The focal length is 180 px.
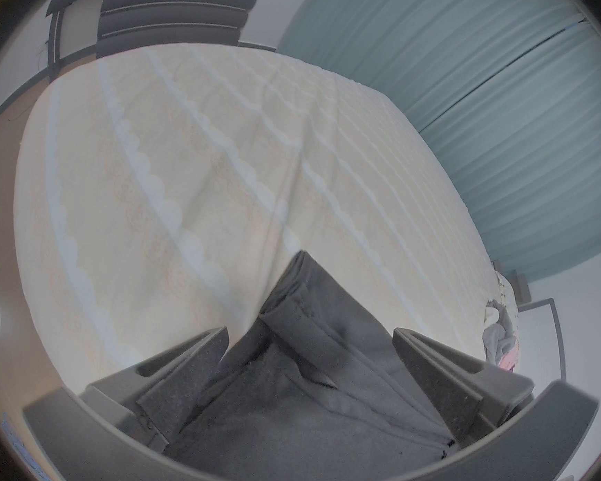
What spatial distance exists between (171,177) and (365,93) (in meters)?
0.828

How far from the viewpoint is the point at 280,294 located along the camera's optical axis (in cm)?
13.2

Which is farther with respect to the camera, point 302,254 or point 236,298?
point 302,254

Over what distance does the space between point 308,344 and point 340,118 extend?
389 mm

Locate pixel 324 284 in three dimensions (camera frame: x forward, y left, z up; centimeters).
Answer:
(15.2, -2.0, -3.8)

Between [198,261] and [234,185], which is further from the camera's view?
[234,185]

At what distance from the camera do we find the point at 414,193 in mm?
358

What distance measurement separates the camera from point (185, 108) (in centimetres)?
15.1

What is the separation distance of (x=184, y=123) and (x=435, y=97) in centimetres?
158.0

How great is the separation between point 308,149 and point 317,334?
209 millimetres

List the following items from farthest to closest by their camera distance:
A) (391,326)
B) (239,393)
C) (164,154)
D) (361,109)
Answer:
(361,109) → (391,326) → (164,154) → (239,393)

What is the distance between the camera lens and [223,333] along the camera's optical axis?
89 mm

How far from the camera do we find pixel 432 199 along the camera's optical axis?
1.419 ft

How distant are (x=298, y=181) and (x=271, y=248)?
0.083 m

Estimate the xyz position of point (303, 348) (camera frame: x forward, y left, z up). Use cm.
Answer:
(12.0, -0.1, -8.0)

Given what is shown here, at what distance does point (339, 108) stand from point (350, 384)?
0.481 meters

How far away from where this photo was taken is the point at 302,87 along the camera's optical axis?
11.87 inches

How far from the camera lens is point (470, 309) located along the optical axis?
13.27 inches

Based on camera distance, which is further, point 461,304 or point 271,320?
point 461,304

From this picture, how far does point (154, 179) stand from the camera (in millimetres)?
113

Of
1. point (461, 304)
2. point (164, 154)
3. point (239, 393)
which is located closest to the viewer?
point (239, 393)

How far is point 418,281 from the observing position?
0.782 feet

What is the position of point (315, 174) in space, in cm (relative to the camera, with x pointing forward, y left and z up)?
(20.5, -1.6, 7.8)
